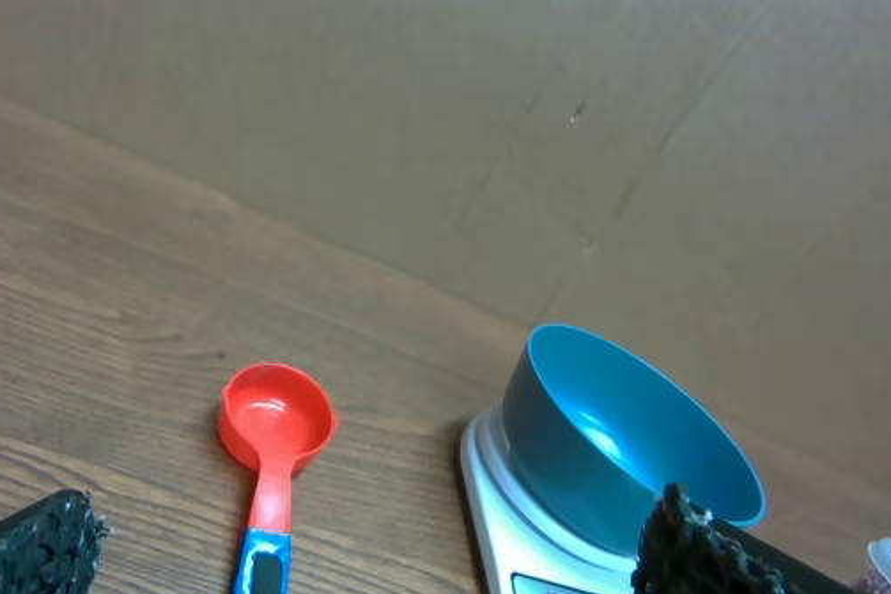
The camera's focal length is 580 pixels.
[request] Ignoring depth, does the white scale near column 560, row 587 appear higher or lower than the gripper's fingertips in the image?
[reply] The white scale near column 560, row 587 is lower in the image.
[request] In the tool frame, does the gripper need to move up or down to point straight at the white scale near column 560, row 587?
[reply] For pointing at the white scale near column 560, row 587, the required vertical shift in the gripper frame is down.
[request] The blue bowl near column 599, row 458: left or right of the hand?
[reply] Should be right.
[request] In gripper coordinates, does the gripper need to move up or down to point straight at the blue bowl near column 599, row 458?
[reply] In the gripper's frame, the vertical direction toward the blue bowl near column 599, row 458 is down.
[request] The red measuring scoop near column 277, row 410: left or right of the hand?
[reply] Should be left.
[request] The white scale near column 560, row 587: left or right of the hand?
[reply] Should be right.
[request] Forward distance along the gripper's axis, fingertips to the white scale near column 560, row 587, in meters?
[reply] 0.152 meters from the fingertips.
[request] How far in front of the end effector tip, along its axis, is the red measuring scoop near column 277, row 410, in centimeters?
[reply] Looks like 20.8 centimeters.
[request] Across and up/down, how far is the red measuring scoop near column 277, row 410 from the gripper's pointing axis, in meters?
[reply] It's 0.059 meters to the left and 0.122 meters down in the gripper's frame.
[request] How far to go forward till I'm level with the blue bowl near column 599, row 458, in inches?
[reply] The blue bowl near column 599, row 458 is 6.5 inches ahead.
